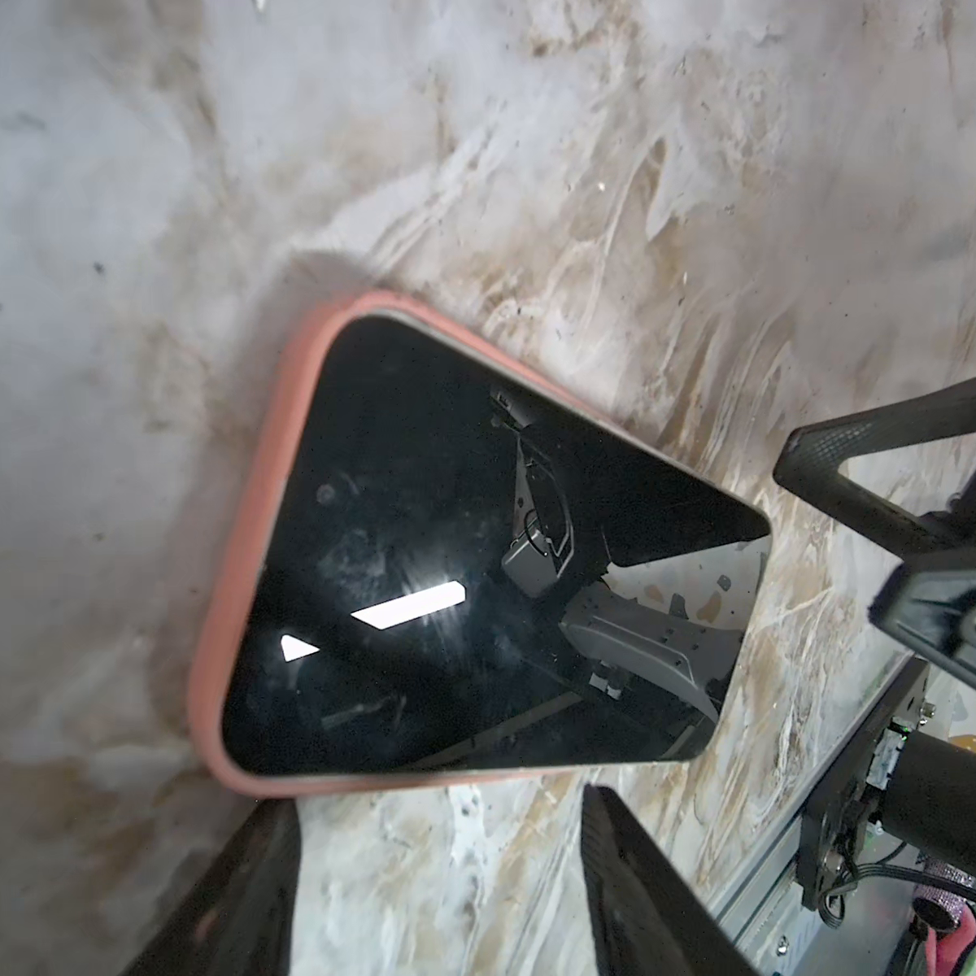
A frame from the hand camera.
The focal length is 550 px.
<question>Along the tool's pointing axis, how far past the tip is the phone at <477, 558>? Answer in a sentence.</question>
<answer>Along the tool axis, the phone at <477, 558> sits beyond the tool tip by 2.5 centimetres.</answer>
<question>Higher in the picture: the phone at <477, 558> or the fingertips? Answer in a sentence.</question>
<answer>The phone at <477, 558> is higher in the picture.</answer>
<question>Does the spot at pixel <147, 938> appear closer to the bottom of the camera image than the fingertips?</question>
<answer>Yes.</answer>
